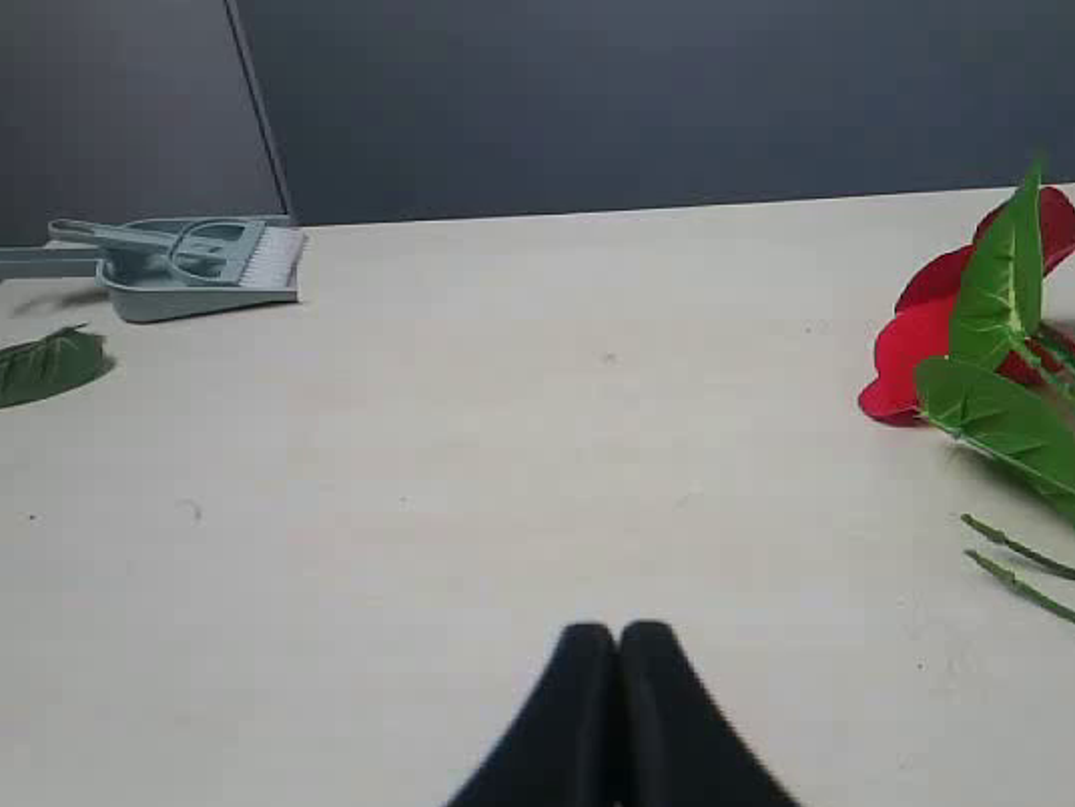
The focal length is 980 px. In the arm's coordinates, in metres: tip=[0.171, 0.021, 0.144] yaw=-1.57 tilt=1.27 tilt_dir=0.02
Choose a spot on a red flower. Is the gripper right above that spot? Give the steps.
Red flower: at (979, 330)
Spot straight below the gripper: below the image
Offset right in the image ≈ 0.141 m
Offset up in the image ≈ 0.261 m
Image right, in the arm's axes = (cos(yaw), sin(yaw)) = (cos(-1.57), sin(-1.57)) = (0.001, -1.000)
Image up, in the arm's axes = (-sin(yaw), cos(yaw)) = (1.000, 0.001)
Move = offset right × image right + offset up × image up = 0.141 × (0.001, -1.000) + 0.261 × (1.000, 0.001) = (0.261, -0.141) m
Target = tip + move = (0.171, 0.021) + (0.261, -0.141) = (0.432, -0.120) m
Distance to move = √(0.261² + (-0.141)²) = 0.297 m
Lined up (within 0.02 m)? 0.297 ≥ 0.02, so no
